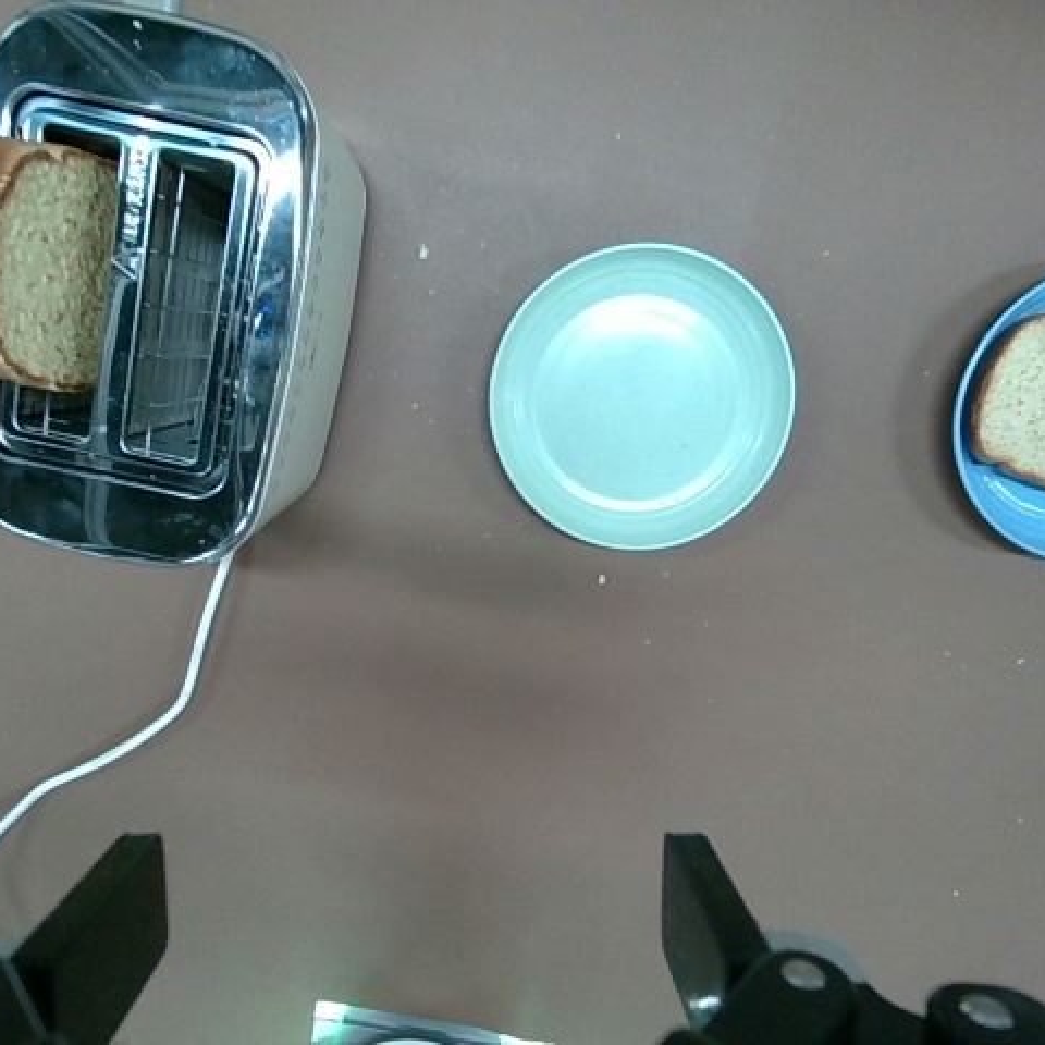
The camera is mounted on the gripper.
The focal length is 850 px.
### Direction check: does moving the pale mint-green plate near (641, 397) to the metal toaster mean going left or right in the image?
left

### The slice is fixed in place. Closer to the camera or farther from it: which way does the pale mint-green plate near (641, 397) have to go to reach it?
closer

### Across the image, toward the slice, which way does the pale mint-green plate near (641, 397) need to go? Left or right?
left

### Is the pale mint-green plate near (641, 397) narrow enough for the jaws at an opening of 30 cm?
yes

